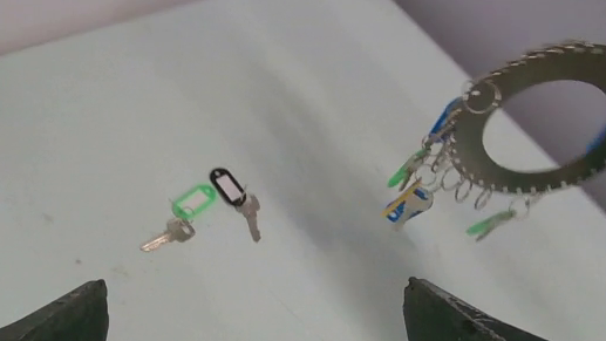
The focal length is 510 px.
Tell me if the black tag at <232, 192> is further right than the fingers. No.
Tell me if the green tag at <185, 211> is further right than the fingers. No.
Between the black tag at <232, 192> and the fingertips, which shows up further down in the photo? The fingertips.
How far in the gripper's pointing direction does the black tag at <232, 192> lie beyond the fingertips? Approximately 0.275 m.
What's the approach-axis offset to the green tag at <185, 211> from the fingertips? Approximately 0.245 m.
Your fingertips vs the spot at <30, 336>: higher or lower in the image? Higher.
